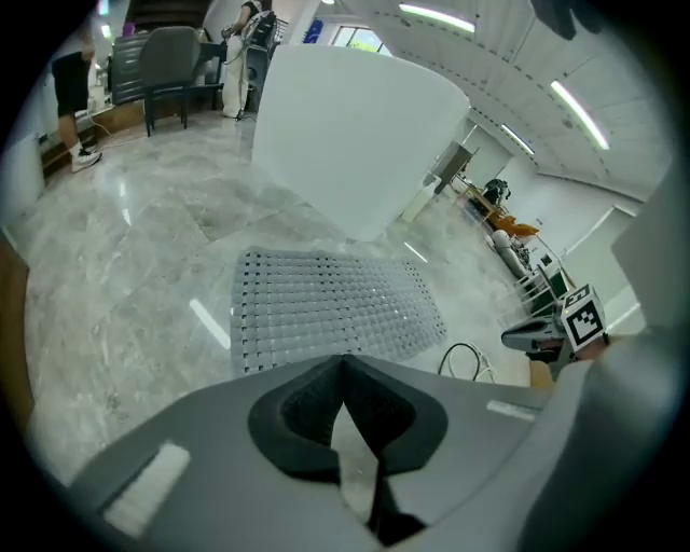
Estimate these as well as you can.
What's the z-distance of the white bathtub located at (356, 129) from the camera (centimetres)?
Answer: 37.0 centimetres
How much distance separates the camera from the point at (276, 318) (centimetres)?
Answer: 33.6 centimetres
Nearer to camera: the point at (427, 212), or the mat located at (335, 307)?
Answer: The mat located at (335, 307)
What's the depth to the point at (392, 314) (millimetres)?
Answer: 470 millimetres
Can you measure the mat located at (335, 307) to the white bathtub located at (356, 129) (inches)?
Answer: 19.6 inches
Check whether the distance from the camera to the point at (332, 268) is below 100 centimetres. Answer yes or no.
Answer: Yes
